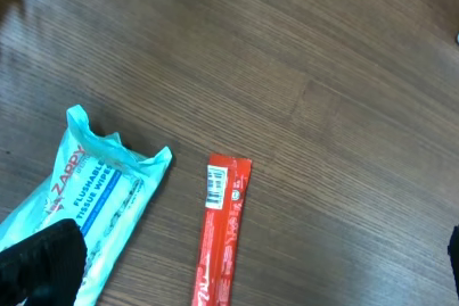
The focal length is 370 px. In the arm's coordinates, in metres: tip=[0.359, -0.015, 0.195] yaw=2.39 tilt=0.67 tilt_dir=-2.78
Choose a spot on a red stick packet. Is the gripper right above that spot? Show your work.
Red stick packet: at (229, 170)
Spot straight below the gripper: (180, 184)
Gap right in the picture ≈ 0.037 m
Gap up in the picture ≈ 0.011 m
Picture right, in the arm's axes = (cos(yaw), sin(yaw)) = (cos(2.39), sin(2.39)) = (-0.731, 0.683)
Picture up, in the arm's axes = (-sin(yaw), cos(yaw)) = (-0.683, -0.731)
Move = gap right * picture right + gap up * picture up = 0.037 * (-0.731, 0.683) + 0.011 * (-0.683, -0.731) = (-0.035, 0.017) m
Target = tip + move = (0.359, -0.015) + (-0.035, 0.017) = (0.324, 0.002) m
Distance to move = sqrt((-0.035)^2 + 0.017^2) = 0.039 m
Lined up (within 0.02 m)? 0.039 >= 0.02, so no
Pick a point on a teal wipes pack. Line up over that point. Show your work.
Teal wipes pack: at (98, 189)
Spot straight below the gripper: (180, 184)
Gap right in the picture ≈ -0.057 m
Gap up in the picture ≈ -0.001 m
Picture right, in the arm's axes = (cos(yaw), sin(yaw)) = (cos(2.39), sin(2.39)) = (-0.731, 0.683)
Picture up, in the arm's axes = (-sin(yaw), cos(yaw)) = (-0.683, -0.731)
Move = gap right * picture right + gap up * picture up = -0.057 * (-0.731, 0.683) + (-0.001) * (-0.683, -0.731) = (0.042, -0.038) m
Target = tip + move = (0.359, -0.015) + (0.042, -0.038) = (0.401, -0.053) m
Distance to move = sqrt(0.042^2 + (-0.038)^2) = 0.057 m
Lined up already (within 0.02 m)? 0.057 >= 0.02, so no
